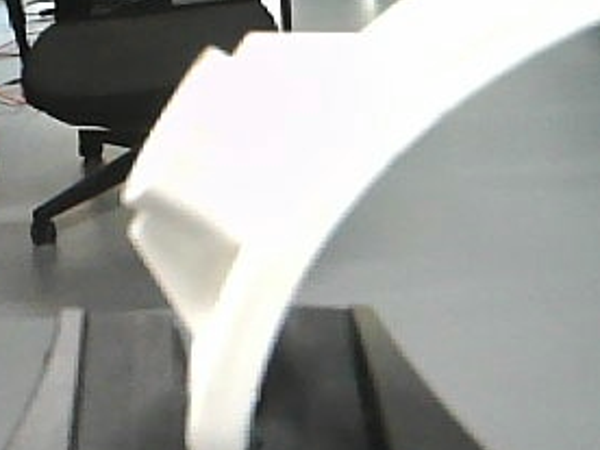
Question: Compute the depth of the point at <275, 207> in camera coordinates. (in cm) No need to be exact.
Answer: It's 9 cm away.

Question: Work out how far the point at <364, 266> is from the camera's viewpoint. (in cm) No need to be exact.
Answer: 205 cm, roughly.

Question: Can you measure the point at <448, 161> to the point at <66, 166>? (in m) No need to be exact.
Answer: They're about 0.88 m apart.

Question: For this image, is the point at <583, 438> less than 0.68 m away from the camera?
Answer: No.

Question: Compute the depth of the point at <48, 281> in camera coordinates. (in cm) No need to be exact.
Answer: Roughly 208 cm from the viewpoint.

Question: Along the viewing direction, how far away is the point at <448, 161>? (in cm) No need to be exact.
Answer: Maybe 236 cm.

